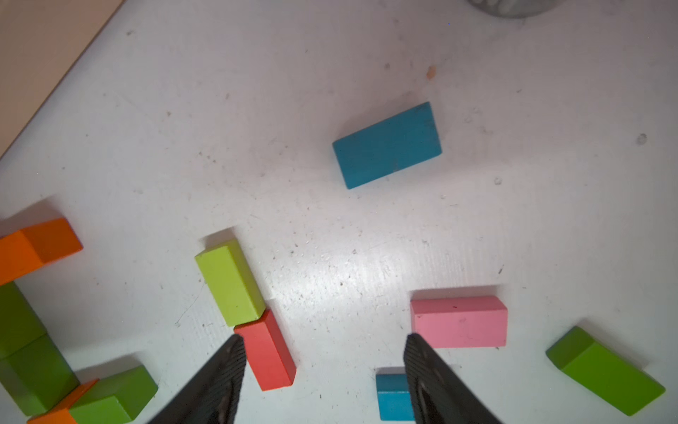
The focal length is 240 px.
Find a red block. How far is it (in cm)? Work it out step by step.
Pixel: (269, 358)
Opposite edges: (253, 321), (282, 387)
Size in the image = sqrt((282 - 253)^2 + (387 - 321)^2) = 72 px
Physical size ≈ 6.1 cm
Distance from the camera = focal length * physical size / size in the image = 240 * 6.1 / 72 = 20.3 cm
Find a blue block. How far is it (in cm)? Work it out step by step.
Pixel: (399, 142)
Opposite edges: (339, 164), (436, 127)
Size in the image = sqrt((436 - 339)^2 + (164 - 127)^2) = 104 px
Physical size ≈ 6.0 cm
Distance from the camera = focal length * physical size / size in the image = 240 * 6.0 / 104 = 13.8 cm
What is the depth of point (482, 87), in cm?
14.3
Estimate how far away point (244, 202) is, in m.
0.178
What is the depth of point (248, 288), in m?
0.183
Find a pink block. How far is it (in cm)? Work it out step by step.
Pixel: (460, 321)
Opposite edges: (411, 323), (507, 321)
Size in the image = sqrt((507 - 411)^2 + (323 - 321)^2) = 96 px
Physical size ≈ 6.3 cm
Distance from the camera = focal length * physical size / size in the image = 240 * 6.3 / 96 = 15.8 cm
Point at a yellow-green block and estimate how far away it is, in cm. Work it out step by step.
Pixel: (222, 262)
Opposite edges: (215, 247), (248, 322)
Size in the image = sqrt((248 - 215)^2 + (322 - 247)^2) = 82 px
Physical size ≈ 6.1 cm
Distance from the camera = focal length * physical size / size in the image = 240 * 6.1 / 82 = 17.9 cm
